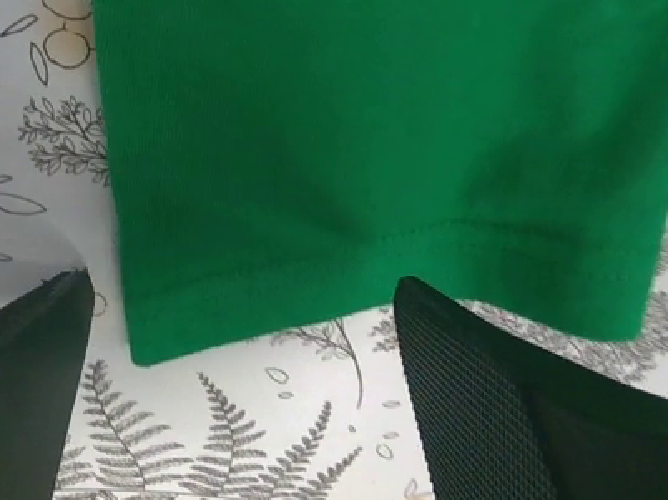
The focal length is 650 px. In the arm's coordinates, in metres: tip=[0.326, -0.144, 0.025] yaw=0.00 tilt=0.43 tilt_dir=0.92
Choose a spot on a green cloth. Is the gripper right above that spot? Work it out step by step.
Green cloth: pixel (412, 40)
Going straight down, the gripper lands at: (229, 274)
Offset right in the picture ≈ 0.040 m
Offset up in the picture ≈ 0.054 m
Picture right, in the arm's axes = (cos(yaw), sin(yaw)) = (cos(0.00), sin(0.00)) = (1.000, 0.000)
Picture up, in the arm's axes = (-sin(yaw), cos(yaw)) = (0.000, 1.000)
Move = offset right × picture right + offset up × picture up = 0.040 × (1.000, 0.000) + 0.054 × (0.000, 1.000) = (0.040, 0.054) m
New position = tip + move = (0.326, -0.144) + (0.040, 0.054) = (0.366, -0.090) m
Distance to move = √(0.040² + 0.054²) = 0.067 m
Lined up (within 0.02 m)? 0.067 ≥ 0.02, so no
